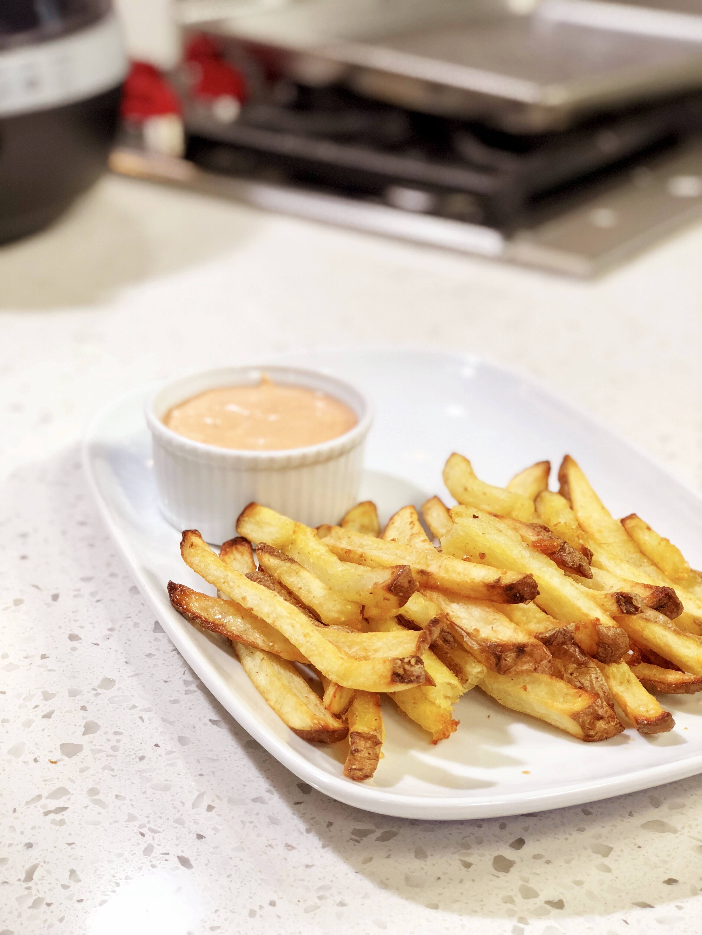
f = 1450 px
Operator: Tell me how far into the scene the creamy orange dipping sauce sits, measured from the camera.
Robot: Maybe 54.8 cm.
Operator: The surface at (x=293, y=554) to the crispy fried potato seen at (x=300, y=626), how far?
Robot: ~4.4 cm
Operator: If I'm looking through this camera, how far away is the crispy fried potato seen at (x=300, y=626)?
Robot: 43.5 cm, roughly.
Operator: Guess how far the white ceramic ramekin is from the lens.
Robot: Estimated at 51.8 cm.
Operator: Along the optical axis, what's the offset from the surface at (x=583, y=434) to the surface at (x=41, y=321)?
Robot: 13.1 cm more distance.
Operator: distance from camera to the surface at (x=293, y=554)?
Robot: It's roughly 47.5 cm from the lens.
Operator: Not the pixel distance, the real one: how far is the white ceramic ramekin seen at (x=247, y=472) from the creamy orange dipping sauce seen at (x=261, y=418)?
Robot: My estimate is 3.6 cm.
